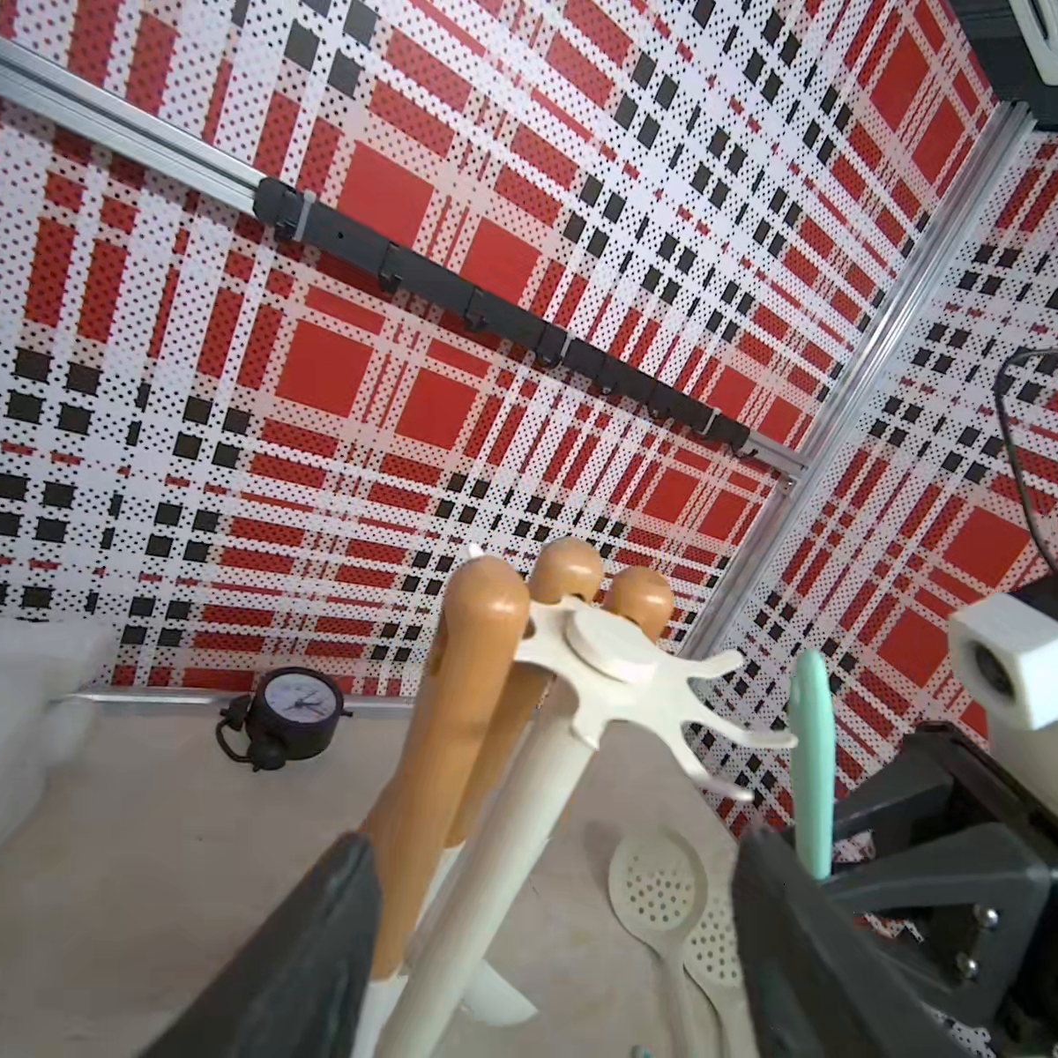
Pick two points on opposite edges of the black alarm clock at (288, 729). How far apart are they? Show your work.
True size ~ 8.4 cm
Edge pixels: (254, 689), (312, 756)
Size in the image = sqrt((312 - 254)**2 + (756 - 689)**2) = 89 px
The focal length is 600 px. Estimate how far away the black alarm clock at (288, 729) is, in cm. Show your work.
Depth = focal length * true size / size in the image = 600 * 8.4 / 89 = 56.6 cm
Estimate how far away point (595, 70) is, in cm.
51.8
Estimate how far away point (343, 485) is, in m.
0.611
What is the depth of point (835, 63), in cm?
62.3
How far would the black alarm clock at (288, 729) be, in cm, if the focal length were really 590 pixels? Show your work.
Depth = focal length * true size / size in the image = 590 * 8.4 / 89 = 55.7 cm
